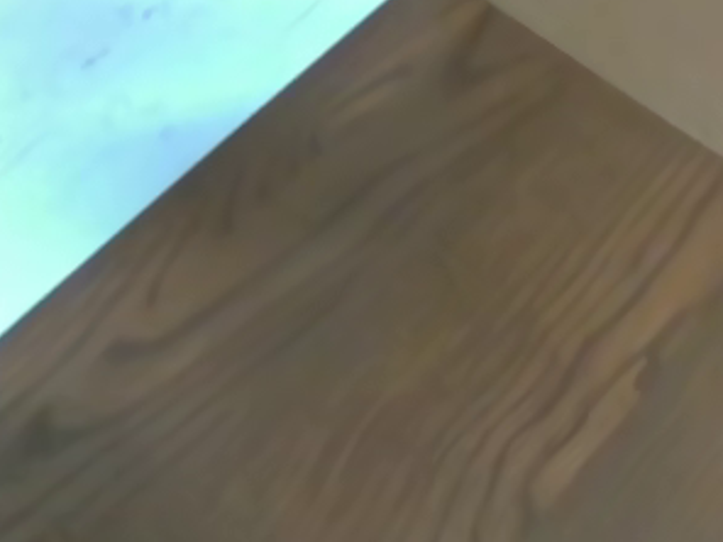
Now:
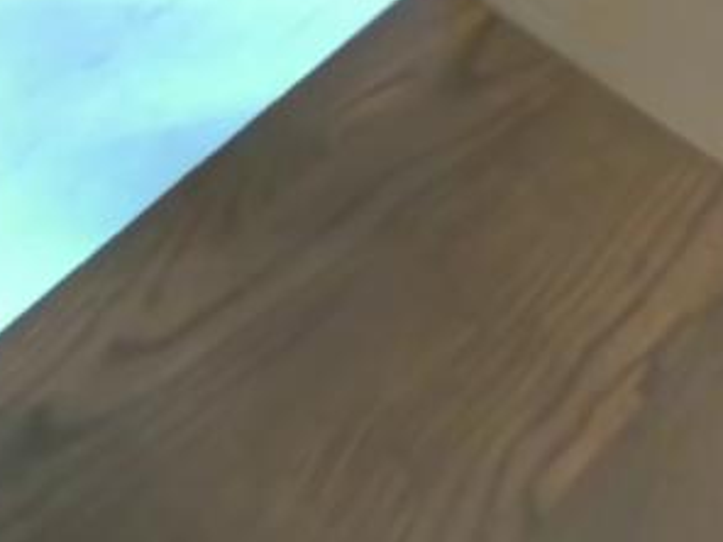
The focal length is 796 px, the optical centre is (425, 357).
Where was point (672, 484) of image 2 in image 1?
[672, 481]
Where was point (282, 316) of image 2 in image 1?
[279, 315]
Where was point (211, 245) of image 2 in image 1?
[207, 245]
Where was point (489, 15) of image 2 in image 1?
[486, 9]
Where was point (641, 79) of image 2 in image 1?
[637, 72]
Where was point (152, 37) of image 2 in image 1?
[144, 38]
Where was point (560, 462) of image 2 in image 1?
[559, 460]
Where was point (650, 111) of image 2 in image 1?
[648, 104]
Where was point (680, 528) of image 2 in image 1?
[680, 525]
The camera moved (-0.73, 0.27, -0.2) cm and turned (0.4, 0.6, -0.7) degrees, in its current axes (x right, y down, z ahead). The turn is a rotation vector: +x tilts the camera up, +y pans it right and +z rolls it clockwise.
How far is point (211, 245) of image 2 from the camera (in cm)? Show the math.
Same point in image 1: (207, 245)
Lens distortion: small
Corrected for the turn = (207, 245) rotated by (-0.4, -0.6, 0.7) degrees = (200, 248)
Disparity in x = 200 - 211 = -11 px
Pixels from centre = 200 - 425 = -225 px
Depth = (focal length * move right - pixels from centre * move ahead) / disparity = (796 * (-0.73) - (-225) * (-0.2)) / (-11) = (-581.08 - 45) / (-11) = -626.08 / (-11) = 56.9 cm
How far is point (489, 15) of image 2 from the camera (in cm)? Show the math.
Same point in image 1: (486, 9)
Lens distortion: small
Corrected for the turn = (486, 9) rotated by (-0.4, -0.6, 0.7) degrees = (482, 17)
Disparity in x = 482 - 489 = -7 px, too small to triangulate
Depth ≈ 61.9 cm
